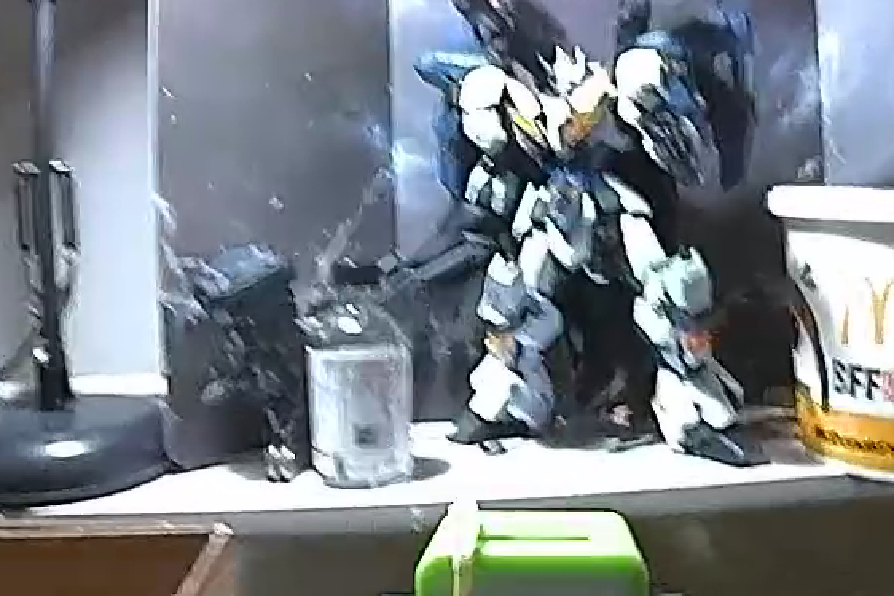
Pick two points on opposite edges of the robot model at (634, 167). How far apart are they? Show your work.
True size: about 17.7 cm
Edges: (438, 153), (741, 176)
Apparent size = sqrt((741 - 438)^2 + (176 - 153)^2) = 304 px
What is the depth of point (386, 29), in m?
0.583
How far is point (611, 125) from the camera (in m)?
0.497
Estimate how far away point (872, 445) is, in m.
0.489
